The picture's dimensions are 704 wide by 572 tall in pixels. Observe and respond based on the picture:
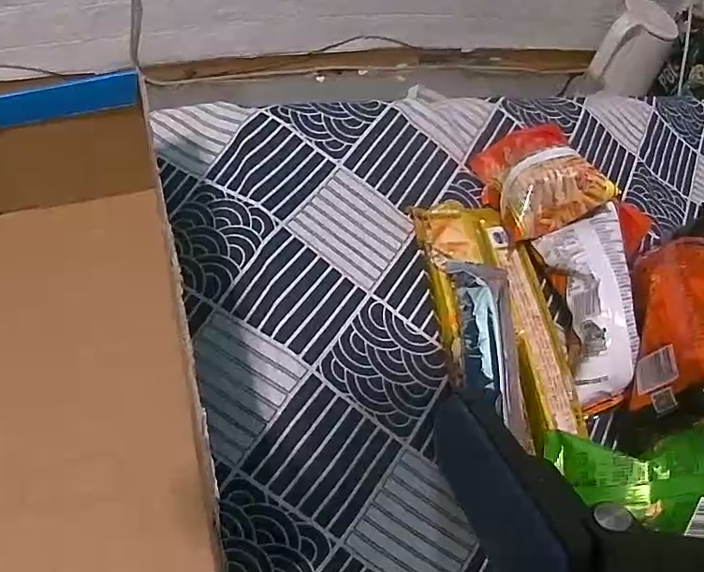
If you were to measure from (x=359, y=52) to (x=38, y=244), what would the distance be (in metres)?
0.800

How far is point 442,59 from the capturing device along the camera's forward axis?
1061mm

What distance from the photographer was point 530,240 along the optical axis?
405 mm

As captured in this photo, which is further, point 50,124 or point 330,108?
point 330,108

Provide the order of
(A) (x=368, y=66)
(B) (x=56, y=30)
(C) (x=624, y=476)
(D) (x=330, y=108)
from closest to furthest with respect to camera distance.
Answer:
(C) (x=624, y=476), (D) (x=330, y=108), (B) (x=56, y=30), (A) (x=368, y=66)

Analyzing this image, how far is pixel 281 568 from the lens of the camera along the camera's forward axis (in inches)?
11.27

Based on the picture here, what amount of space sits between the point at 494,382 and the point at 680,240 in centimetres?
18.7

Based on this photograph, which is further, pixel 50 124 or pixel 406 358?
pixel 406 358

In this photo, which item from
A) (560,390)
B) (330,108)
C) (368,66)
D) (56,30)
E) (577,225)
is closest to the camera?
(560,390)

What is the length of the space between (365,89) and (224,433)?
2.704 ft

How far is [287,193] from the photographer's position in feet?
1.306

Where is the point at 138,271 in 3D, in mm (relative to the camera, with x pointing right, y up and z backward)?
(-141, 8, -362)

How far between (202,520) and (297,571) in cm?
6.1

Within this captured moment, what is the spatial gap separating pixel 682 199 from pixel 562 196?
0.775ft

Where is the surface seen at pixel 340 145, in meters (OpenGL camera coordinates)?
(-0.007, 0.105, -0.424)

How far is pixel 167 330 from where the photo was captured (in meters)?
0.348

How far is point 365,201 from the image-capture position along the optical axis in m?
0.417

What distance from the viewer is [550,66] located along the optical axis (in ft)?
3.695

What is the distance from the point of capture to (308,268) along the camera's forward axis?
1.226ft

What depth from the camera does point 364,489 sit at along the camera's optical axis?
12.40 inches

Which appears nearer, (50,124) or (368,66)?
(50,124)

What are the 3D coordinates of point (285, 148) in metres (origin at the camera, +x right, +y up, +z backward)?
(-0.048, 0.101, -0.415)

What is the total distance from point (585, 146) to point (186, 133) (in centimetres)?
35.6
